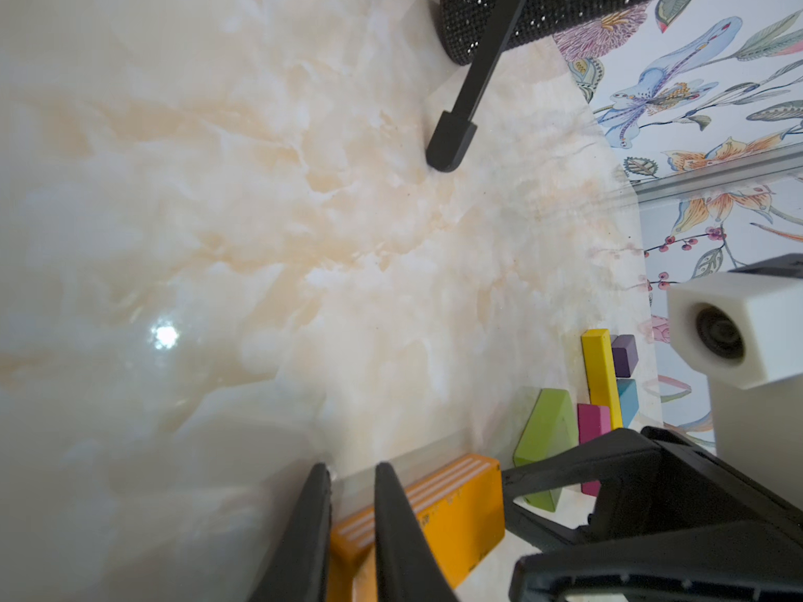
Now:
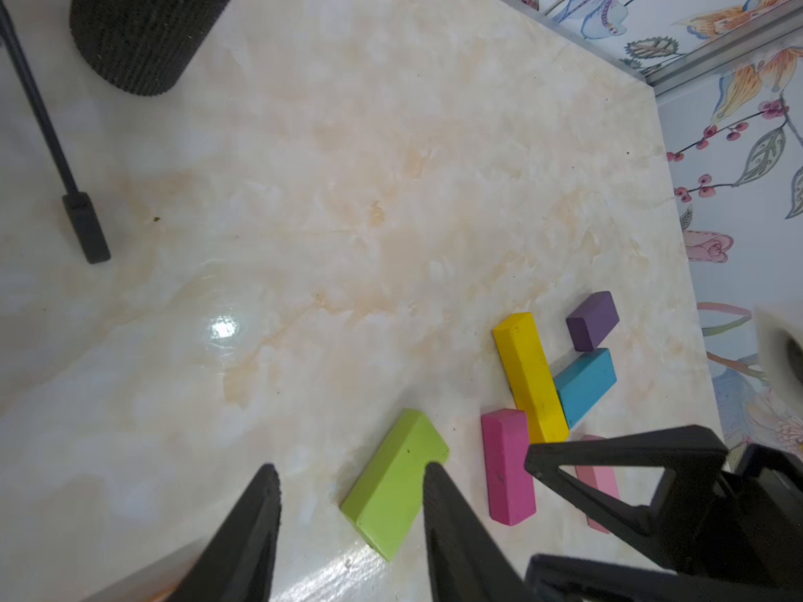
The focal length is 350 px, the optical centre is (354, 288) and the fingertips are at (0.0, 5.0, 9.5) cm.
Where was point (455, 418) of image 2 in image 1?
[567, 399]
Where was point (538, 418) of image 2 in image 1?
[612, 415]
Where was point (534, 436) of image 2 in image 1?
[611, 426]
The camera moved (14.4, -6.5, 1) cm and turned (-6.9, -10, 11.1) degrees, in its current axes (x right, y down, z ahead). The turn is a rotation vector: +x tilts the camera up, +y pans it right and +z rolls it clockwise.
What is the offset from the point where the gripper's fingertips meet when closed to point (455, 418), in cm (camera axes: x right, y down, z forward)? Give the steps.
Same point in image 1: (567, 399)
Lens distortion: small
With the camera's turn undone = (567, 399) rotated by (6.9, 10, -11.1) degrees = (671, 313)
Parallax in x = 671 − 455 = 216 px
Pixels from centre = 671 − 354 = 317 px
Depth = (focal length × move right − pixels from centre × move ahead) ÷ parallax = (350 × 14.4 − 317 × 1) ÷ 216 = (5040 − 317) ÷ 216 = 4723 ÷ 216 = 21.9 cm
Right of the camera ≈ 6.4 cm
Down from the camera ≈ 7.6 cm
From the fingertips = (right, down, depth) − fingertips = (6.4, 7.6, 21.9) − (0.0, 5.0, 9.5) = (6.4, 2.6, 12.4) cm
Between the fingers? no
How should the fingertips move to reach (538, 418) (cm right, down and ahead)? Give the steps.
Same point in image 1: (612, 415)
Lens distortion: small
With the camera's turn undone = (612, 415) rotated by (6.9, 10, -11.1) degrees = (731, 322)
Parallax in x = 731 − 538 = 193 px
Pixels from centre = 731 − 354 = 377 px
Depth = (focal length × move right − pixels from centre × move ahead) ÷ parallax = (350 × 14.4 − 377 × 1) ÷ 193 = (5040 − 377) ÷ 193 = 4663 ÷ 193 = 24.2 cm
Right of the camera ≈ 12.8 cm
Down from the camera ≈ 8.5 cm
From the fingertips = (right, down, depth) − fingertips = (12.8, 8.5, 24.2) − (0.0, 5.0, 9.5) = (12.8, 3.5, 14.7) cm
Between the fingers? no
